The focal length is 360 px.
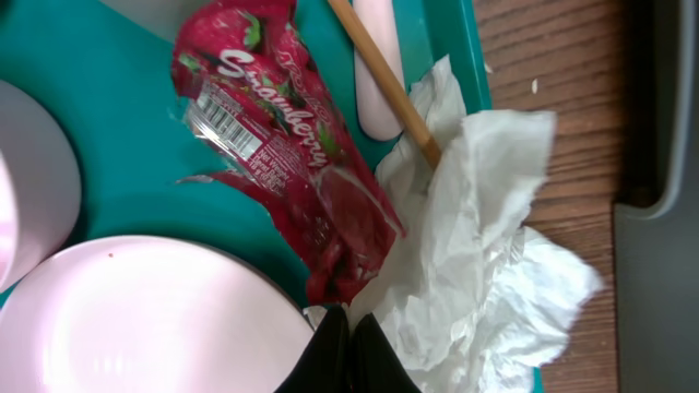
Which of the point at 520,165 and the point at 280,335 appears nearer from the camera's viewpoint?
the point at 520,165

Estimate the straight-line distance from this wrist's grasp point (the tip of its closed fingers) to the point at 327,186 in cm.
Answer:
5.3

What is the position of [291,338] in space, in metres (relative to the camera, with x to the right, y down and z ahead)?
(-0.032, 0.075, 0.188)

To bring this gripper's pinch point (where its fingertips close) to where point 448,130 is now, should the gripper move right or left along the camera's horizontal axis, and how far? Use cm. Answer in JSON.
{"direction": "right", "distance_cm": 4.3}

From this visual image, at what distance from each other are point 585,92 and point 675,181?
0.05 m

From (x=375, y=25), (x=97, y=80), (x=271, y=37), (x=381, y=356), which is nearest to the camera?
(x=381, y=356)

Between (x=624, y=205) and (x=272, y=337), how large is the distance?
0.19 m

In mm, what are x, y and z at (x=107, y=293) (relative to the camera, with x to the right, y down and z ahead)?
(-132, 52, 191)

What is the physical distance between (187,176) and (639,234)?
0.21 m

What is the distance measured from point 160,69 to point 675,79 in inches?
8.46

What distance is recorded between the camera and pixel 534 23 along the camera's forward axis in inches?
6.14

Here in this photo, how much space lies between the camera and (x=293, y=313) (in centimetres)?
17.8

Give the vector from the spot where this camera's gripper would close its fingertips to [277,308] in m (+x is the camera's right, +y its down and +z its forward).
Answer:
(-0.036, 0.023, 0.087)

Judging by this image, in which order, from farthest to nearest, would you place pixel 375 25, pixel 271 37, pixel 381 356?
pixel 375 25 → pixel 271 37 → pixel 381 356

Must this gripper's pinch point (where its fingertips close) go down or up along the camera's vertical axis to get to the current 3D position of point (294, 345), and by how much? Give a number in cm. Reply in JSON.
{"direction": "down", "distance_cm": 4.5}

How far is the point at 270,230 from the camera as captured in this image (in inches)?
7.15

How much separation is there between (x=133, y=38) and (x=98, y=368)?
0.18 metres

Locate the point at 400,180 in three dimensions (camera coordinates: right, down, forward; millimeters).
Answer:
(22, -8, 158)

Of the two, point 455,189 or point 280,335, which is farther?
point 280,335

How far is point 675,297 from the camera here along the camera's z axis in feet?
0.48

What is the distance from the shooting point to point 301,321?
18.0 centimetres

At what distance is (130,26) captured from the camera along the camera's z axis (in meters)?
0.16

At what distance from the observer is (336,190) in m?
0.13

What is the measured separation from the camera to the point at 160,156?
17.6cm

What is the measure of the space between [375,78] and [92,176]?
15.2 centimetres

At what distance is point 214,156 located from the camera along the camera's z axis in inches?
6.85

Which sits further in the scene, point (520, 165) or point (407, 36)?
point (407, 36)
